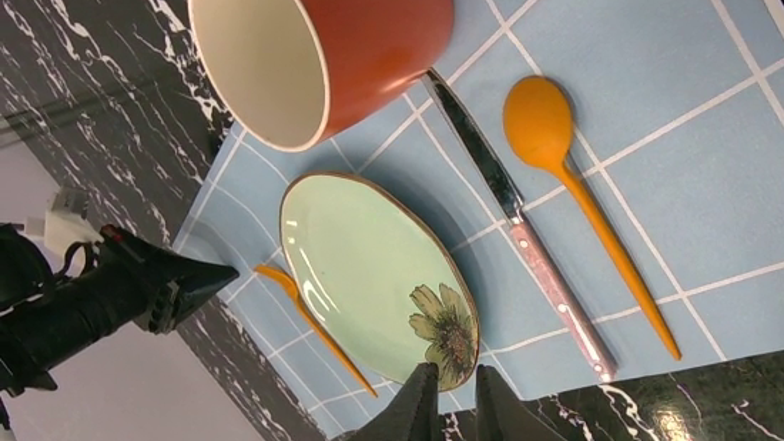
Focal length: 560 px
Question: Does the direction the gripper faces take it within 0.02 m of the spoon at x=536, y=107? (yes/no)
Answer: No

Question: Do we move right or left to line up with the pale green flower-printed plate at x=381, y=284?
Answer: I'm going with left.

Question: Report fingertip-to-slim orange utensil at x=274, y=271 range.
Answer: About 0.443 m from the slim orange utensil at x=274, y=271.

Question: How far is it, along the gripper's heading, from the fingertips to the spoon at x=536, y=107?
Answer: The spoon at x=536, y=107 is 0.167 m ahead.

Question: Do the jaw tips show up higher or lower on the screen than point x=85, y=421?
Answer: In the 2D image, the jaw tips appear higher than point x=85, y=421.

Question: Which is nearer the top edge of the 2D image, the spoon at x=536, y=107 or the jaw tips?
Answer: The spoon at x=536, y=107 is closer to the top edge than the jaw tips.

